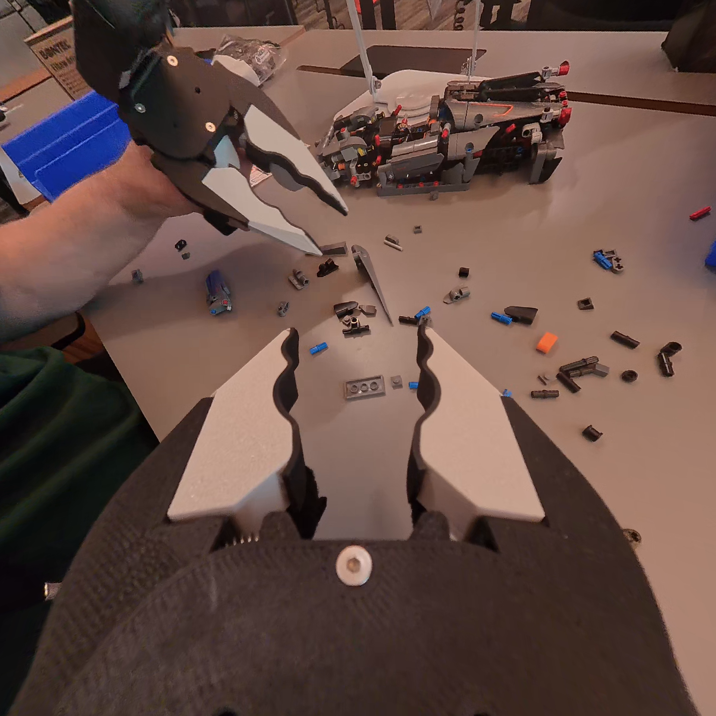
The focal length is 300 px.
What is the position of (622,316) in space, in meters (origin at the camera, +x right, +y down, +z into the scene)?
(0.195, -0.031, 0.221)

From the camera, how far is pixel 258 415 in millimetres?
83

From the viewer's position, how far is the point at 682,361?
197 millimetres

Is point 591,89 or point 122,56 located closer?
point 122,56

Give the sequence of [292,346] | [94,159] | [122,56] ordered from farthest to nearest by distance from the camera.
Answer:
[94,159] → [122,56] → [292,346]

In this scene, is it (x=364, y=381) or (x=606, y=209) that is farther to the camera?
(x=606, y=209)

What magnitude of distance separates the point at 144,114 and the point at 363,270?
0.196m

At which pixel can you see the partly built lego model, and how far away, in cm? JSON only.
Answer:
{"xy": [445, 147], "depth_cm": 31.1}

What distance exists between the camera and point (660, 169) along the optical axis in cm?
27.9

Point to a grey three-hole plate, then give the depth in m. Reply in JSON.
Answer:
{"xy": [364, 386], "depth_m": 0.239}

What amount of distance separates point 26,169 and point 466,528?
76.4 cm

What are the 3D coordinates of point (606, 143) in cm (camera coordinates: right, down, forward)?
(25.8, -22.4, 31.3)

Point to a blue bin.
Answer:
(66, 143)

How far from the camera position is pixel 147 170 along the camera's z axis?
0.825 ft

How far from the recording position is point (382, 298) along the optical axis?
0.882ft

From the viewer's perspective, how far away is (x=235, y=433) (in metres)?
0.078

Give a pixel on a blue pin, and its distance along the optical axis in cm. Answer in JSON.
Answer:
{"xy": [318, 348], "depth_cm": 26.4}

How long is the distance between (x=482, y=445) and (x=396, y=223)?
11.87 inches

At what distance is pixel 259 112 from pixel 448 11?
3.450 m

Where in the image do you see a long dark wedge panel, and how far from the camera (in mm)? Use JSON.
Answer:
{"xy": [371, 282], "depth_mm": 292}

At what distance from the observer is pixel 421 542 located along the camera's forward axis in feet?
0.173

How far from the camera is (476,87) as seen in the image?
30.3cm
